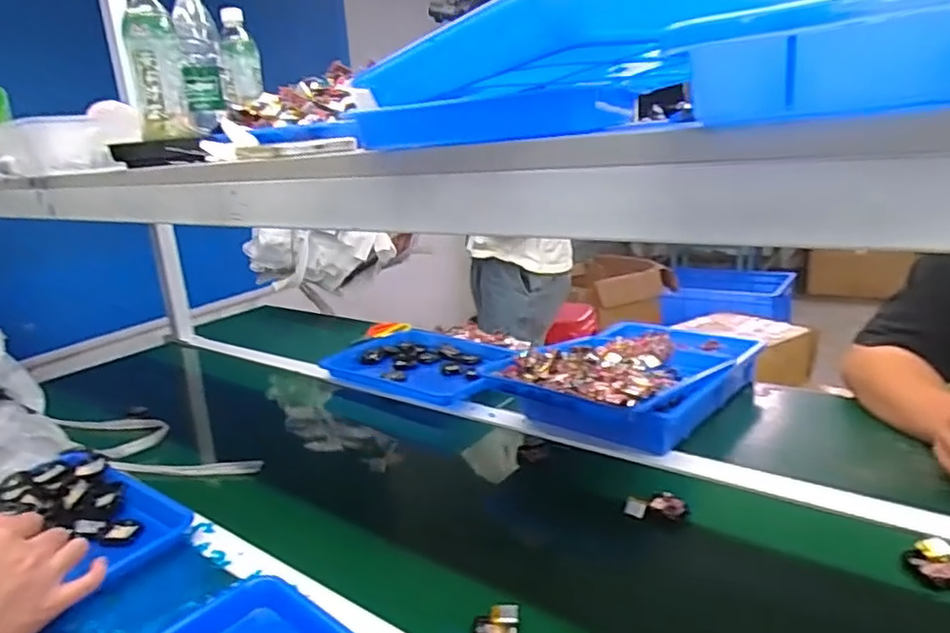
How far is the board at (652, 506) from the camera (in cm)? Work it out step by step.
Endpoints: (624, 506), (689, 509)
Actual size ≈ 7.3 cm
Apparent size = √((689 - 624)² + (509 - 506)²) = 65 px
Focal length ≈ 640 px
Depth = focal length × actual size / apparent size = 640 × 7.3 / 65 = 71.9 cm
